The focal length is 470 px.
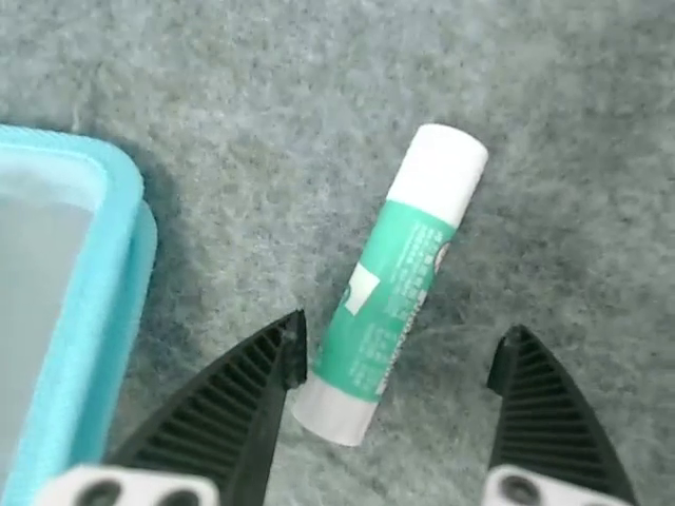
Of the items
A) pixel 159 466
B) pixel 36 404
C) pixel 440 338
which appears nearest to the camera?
pixel 159 466

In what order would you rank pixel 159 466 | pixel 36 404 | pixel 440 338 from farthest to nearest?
pixel 440 338
pixel 36 404
pixel 159 466

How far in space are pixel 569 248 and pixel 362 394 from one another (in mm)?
71

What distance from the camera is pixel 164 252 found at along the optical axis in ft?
0.465

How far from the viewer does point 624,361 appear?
0.428 ft

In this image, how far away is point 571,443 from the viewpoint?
3.30 inches

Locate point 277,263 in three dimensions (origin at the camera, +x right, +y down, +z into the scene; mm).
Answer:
(-21, 3, 139)

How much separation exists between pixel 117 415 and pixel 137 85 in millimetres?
99

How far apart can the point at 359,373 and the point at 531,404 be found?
0.042m

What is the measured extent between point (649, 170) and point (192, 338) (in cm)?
13.9

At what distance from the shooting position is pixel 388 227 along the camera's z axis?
12.3 centimetres

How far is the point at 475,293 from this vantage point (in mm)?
135

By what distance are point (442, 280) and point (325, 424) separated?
5.1cm

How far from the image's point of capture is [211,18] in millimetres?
147

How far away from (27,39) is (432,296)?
0.150 metres

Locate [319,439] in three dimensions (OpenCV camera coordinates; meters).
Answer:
(-0.008, 0.052, 0.134)

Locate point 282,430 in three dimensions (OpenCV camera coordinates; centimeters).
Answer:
(-1.9, 5.0, 13.5)

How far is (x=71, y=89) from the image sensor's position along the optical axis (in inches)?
5.83

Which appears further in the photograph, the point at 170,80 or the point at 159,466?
the point at 170,80

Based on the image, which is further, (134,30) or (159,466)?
(134,30)

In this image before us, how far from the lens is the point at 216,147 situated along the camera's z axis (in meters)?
0.144

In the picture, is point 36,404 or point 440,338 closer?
point 36,404

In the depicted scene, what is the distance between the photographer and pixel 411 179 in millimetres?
124
